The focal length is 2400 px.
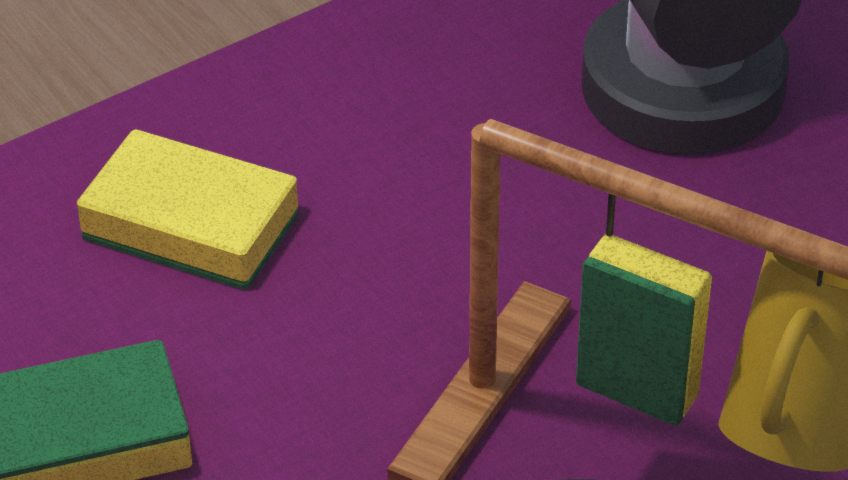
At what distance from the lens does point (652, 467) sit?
1291 millimetres

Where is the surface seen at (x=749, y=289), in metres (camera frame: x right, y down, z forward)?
(0.188, 0.029, 1.386)

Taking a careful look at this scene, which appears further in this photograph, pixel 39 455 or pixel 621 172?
pixel 39 455

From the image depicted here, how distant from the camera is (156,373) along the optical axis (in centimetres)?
130.0

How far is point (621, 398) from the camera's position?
4.048 feet

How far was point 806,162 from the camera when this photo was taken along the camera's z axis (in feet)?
4.801

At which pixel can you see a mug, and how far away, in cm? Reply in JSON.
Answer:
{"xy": [792, 370], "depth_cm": 112.6}

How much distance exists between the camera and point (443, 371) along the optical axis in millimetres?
1342

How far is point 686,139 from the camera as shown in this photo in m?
1.455

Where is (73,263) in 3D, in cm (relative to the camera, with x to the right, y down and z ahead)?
(-20.6, 1.4, 140.5)

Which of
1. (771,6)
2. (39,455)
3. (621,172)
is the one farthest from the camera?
(771,6)

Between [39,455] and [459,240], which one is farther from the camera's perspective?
[459,240]

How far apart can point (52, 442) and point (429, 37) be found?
16.60 inches

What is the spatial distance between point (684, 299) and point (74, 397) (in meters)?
0.343

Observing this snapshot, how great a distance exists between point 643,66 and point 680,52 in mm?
57

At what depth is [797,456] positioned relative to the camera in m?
1.168

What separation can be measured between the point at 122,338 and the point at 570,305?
256 mm

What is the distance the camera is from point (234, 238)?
1.374m
